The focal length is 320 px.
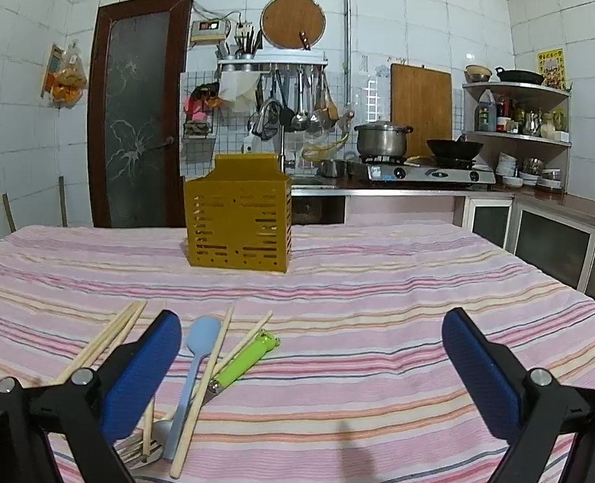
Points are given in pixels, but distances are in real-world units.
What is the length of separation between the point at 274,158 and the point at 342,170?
1231mm

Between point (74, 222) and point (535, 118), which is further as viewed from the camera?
point (74, 222)

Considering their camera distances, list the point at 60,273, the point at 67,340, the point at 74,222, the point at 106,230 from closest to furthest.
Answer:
the point at 67,340
the point at 60,273
the point at 106,230
the point at 74,222

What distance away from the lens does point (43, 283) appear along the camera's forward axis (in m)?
0.351

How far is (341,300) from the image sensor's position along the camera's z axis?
1.185 feet

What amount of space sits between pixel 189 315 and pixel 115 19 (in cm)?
202.3

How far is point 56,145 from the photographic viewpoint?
150.7 cm

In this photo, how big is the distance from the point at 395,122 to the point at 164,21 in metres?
1.519

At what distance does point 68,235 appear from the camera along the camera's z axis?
56.1cm

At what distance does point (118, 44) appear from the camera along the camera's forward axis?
141.7cm

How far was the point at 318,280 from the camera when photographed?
1.366ft

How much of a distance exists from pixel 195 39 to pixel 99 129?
0.792m

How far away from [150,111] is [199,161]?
1.431ft

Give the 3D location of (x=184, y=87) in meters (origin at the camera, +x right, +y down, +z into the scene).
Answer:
(-0.641, -0.848, 1.537)

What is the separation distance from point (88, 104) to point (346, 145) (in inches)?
63.64

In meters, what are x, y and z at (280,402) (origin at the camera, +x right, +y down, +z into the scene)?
(-0.013, 0.119, 0.212)

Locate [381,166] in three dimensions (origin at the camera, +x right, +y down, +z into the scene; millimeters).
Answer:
(359, -318, 1295)

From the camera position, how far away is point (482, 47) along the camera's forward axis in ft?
5.306

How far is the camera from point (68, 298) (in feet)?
1.087

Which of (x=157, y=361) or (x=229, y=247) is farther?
(x=229, y=247)

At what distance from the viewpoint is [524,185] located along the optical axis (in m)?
1.619

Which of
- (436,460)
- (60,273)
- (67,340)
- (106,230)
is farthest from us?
(106,230)
